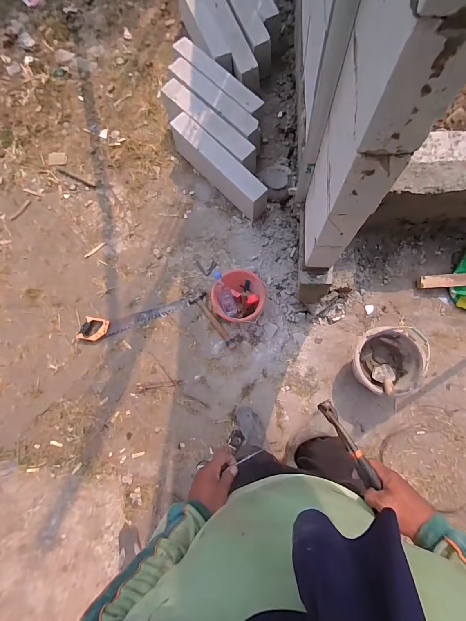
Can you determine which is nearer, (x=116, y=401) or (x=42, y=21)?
(x=116, y=401)

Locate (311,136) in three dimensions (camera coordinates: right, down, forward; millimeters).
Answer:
(228, -497, 873)

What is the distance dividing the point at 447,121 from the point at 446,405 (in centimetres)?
135.7

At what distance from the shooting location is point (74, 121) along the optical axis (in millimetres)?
1817

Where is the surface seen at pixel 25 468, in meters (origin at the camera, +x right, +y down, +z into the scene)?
(-0.914, 0.705, 1.316)

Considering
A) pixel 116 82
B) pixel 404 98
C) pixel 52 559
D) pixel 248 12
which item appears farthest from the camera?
pixel 116 82

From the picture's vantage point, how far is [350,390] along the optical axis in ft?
4.274

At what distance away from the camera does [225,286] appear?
54.61 inches

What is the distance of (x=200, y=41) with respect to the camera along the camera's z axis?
160.2 cm

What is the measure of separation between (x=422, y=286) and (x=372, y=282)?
218 mm

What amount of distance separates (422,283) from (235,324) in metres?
0.889

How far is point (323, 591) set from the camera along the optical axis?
0.148 metres

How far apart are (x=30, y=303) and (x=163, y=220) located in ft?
2.596

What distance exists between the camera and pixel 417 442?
1.241 meters

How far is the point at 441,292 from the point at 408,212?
42.7cm

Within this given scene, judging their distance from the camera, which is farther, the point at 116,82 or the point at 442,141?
the point at 116,82

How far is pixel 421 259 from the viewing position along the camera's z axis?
1.413 metres

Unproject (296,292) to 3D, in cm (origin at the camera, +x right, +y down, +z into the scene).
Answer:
(31.1, -8.0, 143.1)

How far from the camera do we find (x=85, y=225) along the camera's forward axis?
5.402 ft

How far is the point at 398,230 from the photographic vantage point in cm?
146.0

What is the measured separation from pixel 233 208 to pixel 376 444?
1.322m

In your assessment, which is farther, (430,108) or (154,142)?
(154,142)

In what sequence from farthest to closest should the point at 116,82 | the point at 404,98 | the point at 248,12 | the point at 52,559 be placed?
the point at 116,82 → the point at 248,12 → the point at 52,559 → the point at 404,98
